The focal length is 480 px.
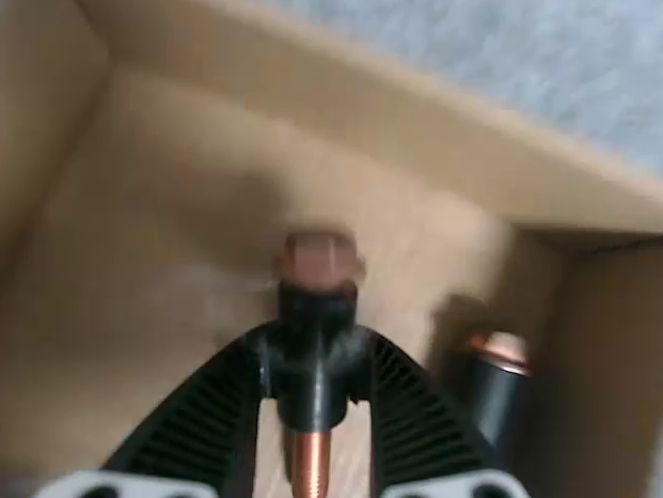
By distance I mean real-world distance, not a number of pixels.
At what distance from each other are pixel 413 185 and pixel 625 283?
67 mm

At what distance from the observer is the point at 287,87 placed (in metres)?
0.13

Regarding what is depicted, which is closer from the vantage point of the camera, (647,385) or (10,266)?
(647,385)

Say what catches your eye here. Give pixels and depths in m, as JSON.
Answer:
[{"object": "threaded shank", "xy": [305, 466], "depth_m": 0.130}, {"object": "box floor", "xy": [147, 311], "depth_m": 0.144}]

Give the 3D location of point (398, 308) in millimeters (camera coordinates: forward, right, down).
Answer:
(152, 21, 19)

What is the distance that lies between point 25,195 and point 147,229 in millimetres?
32

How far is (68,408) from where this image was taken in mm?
137

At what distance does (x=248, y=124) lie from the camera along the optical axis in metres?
0.16

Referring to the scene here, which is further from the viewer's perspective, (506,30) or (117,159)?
(506,30)

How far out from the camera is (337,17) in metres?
0.17

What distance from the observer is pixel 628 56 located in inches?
6.94

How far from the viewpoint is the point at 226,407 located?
9.5 cm

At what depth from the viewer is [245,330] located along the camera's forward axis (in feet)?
0.48

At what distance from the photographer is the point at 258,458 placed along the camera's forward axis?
0.14 meters

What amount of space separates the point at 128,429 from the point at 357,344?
72mm

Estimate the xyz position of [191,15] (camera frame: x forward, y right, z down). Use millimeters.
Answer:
(112, -32, -54)

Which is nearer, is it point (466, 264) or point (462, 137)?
point (462, 137)
